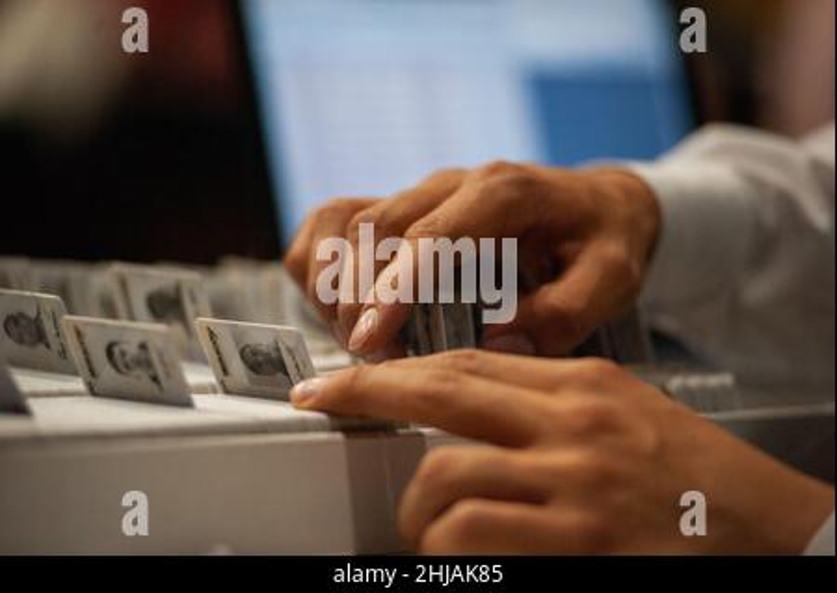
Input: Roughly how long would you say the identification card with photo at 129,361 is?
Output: around 8.2 centimetres
